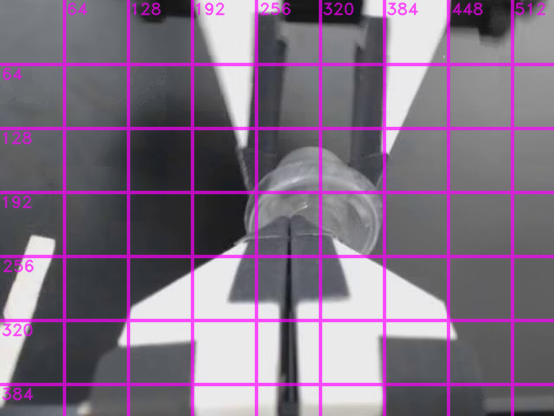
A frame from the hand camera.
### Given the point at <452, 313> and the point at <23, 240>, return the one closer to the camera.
point at <23, 240>

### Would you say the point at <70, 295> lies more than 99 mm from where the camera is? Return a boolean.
true

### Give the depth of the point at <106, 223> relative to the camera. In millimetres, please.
212

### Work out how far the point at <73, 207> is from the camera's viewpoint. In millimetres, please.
210

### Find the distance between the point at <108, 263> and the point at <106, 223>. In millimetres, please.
17

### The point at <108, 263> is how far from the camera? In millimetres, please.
205

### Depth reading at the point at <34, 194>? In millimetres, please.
208

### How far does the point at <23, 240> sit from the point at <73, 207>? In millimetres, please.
21

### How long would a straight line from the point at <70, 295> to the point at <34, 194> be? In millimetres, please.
42

